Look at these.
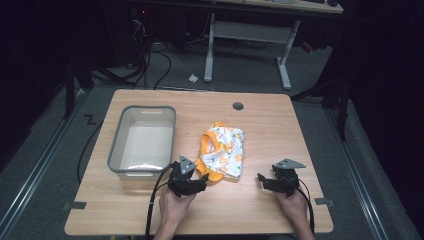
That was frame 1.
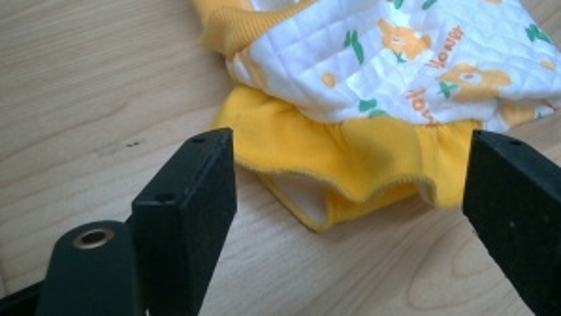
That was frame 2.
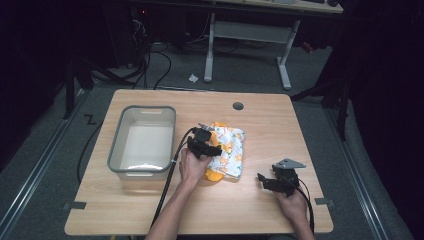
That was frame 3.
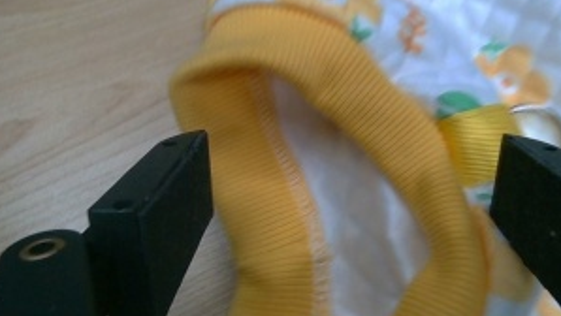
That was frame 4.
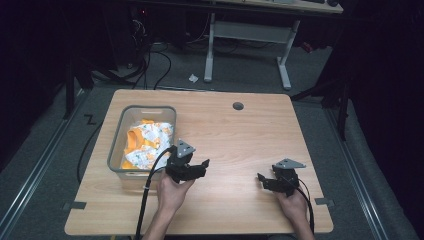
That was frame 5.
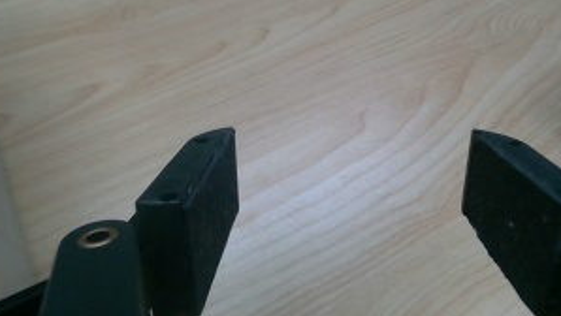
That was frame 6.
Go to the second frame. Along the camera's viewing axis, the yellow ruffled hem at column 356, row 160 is fourteen centimetres out.
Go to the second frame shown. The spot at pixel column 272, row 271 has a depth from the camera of fifteen centimetres.
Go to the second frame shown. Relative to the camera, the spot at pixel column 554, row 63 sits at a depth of seventeen centimetres.
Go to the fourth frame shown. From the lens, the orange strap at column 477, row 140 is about nine centimetres away.
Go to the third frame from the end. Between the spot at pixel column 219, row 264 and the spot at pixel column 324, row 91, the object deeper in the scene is the spot at pixel column 219, row 264.
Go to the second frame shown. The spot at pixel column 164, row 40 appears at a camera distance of twenty centimetres.
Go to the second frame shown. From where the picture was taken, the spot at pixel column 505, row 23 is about eighteen centimetres away.
